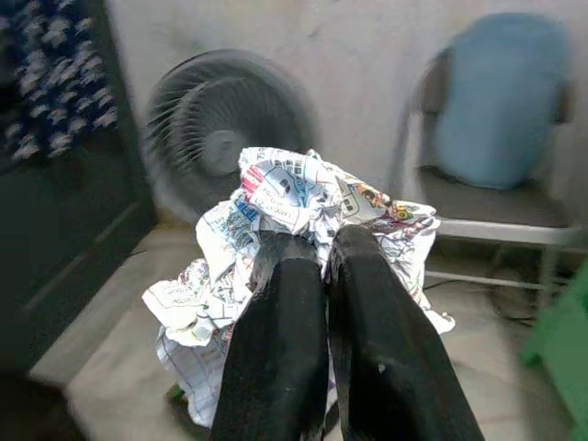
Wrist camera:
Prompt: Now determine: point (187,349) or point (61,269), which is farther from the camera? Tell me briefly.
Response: I'd go with point (61,269).

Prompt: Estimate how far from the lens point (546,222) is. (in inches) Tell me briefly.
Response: The camera is 33.7 in from point (546,222).

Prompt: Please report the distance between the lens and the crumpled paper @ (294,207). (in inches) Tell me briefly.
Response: Maybe 3.6 in.

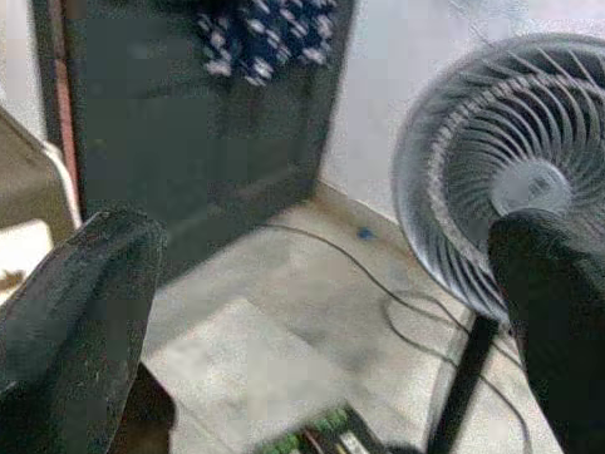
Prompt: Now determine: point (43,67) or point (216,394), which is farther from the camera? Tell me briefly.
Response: I'd go with point (216,394).

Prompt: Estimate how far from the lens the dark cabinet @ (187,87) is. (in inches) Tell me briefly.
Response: The camera is 36.8 in from the dark cabinet @ (187,87).

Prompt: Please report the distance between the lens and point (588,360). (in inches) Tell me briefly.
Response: Maybe 2.9 in.

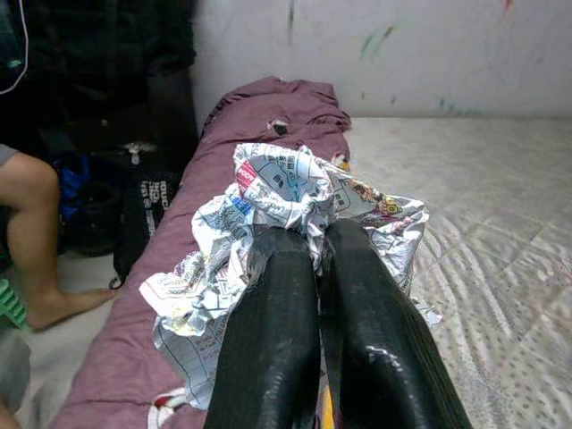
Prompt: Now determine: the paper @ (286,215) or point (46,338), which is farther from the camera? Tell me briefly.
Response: I'd go with point (46,338).

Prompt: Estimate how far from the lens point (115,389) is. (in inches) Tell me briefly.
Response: The camera is 18.5 in from point (115,389).

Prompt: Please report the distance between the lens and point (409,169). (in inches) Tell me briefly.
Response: Maybe 39.2 in.

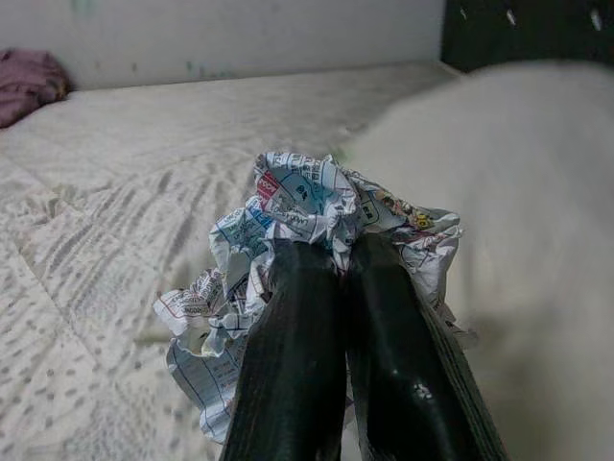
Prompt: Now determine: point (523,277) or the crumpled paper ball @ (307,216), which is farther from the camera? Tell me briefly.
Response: I'd go with point (523,277).

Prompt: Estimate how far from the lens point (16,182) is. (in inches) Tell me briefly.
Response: The camera is 27.0 in from point (16,182).

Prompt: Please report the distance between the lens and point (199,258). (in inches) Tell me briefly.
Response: Maybe 17.5 in.

